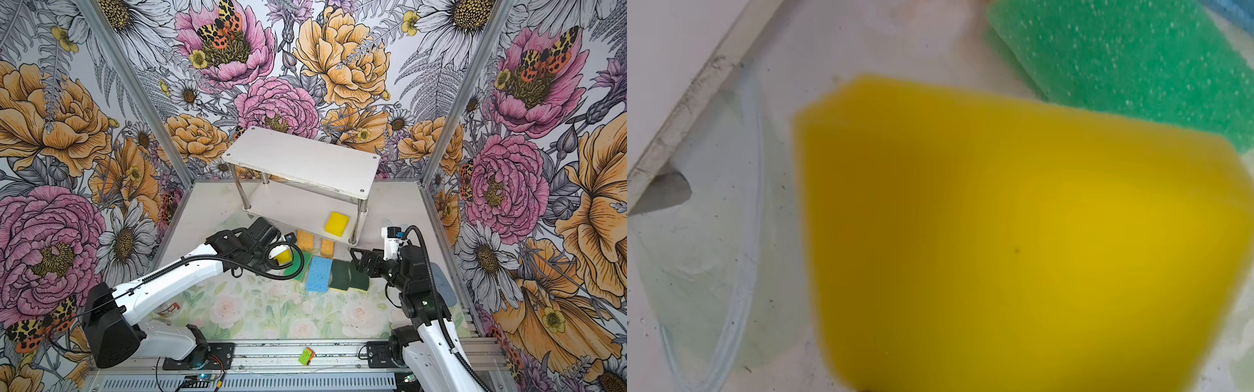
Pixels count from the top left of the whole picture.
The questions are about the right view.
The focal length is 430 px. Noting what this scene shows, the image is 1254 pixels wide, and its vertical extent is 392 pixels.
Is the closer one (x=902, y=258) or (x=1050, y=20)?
(x=902, y=258)

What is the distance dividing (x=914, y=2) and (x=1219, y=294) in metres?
0.22

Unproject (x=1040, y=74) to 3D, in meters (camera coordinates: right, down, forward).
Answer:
(0.044, -0.049, 0.181)

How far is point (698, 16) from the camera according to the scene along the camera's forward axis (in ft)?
0.77

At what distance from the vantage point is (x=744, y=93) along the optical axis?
0.32m

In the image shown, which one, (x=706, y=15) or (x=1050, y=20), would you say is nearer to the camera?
(x=1050, y=20)

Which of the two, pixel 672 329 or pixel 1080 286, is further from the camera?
pixel 672 329

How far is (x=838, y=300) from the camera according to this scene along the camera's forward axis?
8.1cm

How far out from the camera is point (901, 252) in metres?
0.07

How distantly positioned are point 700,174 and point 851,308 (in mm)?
314

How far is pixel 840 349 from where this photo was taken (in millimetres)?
87

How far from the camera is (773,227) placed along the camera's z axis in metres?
0.33

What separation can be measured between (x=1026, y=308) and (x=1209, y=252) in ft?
0.10

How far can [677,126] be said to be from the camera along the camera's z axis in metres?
0.26

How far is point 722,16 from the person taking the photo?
0.744 ft

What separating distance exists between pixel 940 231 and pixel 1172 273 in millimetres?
36

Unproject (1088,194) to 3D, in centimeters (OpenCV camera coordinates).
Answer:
(2.2, 0.0, 6.1)
